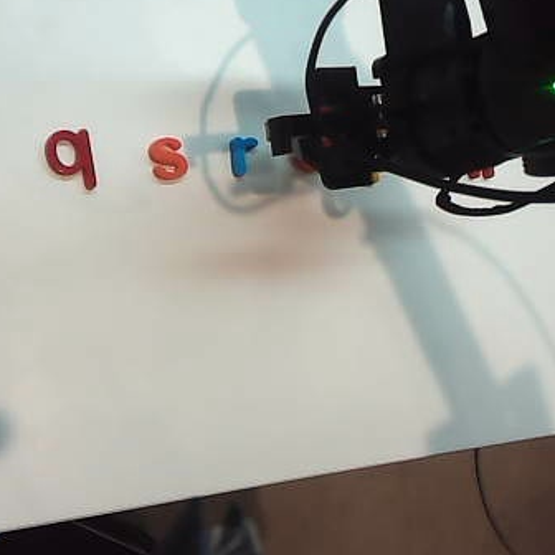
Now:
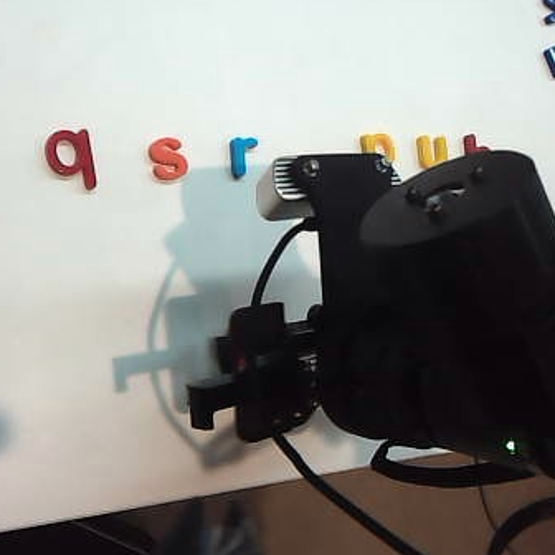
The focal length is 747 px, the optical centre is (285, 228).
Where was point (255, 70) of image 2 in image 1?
[255, 69]
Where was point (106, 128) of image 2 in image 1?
[105, 127]
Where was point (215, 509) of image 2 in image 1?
[214, 510]
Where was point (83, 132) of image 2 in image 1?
[83, 133]
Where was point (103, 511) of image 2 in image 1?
[104, 510]
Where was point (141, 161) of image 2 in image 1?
[141, 161]
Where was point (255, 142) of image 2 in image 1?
[255, 142]
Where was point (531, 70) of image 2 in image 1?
hidden
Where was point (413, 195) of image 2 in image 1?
moved
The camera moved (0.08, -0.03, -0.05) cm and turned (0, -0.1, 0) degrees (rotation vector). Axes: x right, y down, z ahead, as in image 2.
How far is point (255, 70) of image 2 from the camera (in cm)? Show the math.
In image 1: (255, 69)
Lens distortion: small
Corrected for the turn = (255, 69) rotated by (0, 0.1, 0) degrees = (256, 69)
Parallax in x = 256 - 255 = 1 px, too small to triangulate
Depth by eye ≈ 46.0 cm
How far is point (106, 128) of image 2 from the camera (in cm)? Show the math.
In image 1: (105, 127)
Lens distortion: small
Corrected for the turn = (105, 127) rotated by (0, 0.1, 0) degrees = (106, 127)
Parallax in y = 127 - 128 = -1 px, too small to triangulate
Depth by eye ≈ 41.0 cm
